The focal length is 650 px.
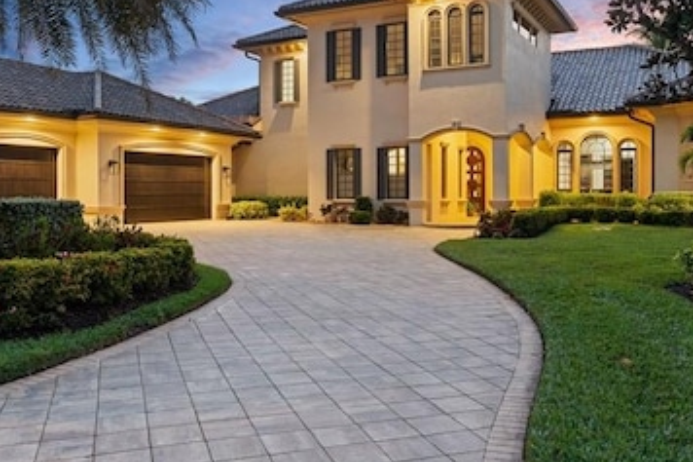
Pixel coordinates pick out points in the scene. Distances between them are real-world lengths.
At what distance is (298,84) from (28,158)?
10.6 meters

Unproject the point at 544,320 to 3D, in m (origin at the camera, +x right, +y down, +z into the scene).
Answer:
(2.16, 0.97, 7.22)

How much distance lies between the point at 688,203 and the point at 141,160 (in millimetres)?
17333

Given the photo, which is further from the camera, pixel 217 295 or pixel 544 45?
pixel 544 45

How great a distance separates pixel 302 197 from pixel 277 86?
15.8 ft

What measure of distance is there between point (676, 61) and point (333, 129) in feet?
47.8

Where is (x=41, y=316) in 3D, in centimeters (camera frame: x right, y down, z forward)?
(-317, 88, 665)

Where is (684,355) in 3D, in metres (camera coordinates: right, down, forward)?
(2.84, 1.04, 5.59)

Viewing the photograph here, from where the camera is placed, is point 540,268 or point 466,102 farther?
point 466,102

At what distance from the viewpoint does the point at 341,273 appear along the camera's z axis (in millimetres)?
11207

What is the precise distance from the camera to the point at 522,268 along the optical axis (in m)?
10.7

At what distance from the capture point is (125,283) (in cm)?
780

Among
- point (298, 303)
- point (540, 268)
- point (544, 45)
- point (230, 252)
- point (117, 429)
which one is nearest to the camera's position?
point (117, 429)

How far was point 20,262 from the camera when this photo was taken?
694 cm

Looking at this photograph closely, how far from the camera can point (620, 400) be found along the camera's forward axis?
4.61m

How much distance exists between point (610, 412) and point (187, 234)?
1600cm

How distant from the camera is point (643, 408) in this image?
445 centimetres

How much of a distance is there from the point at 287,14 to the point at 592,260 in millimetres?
14519

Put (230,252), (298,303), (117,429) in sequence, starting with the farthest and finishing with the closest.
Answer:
1. (230,252)
2. (298,303)
3. (117,429)

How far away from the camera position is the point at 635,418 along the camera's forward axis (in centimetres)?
427

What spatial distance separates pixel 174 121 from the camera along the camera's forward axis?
73.1ft

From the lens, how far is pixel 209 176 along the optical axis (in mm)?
24903

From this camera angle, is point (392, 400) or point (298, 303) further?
point (298, 303)
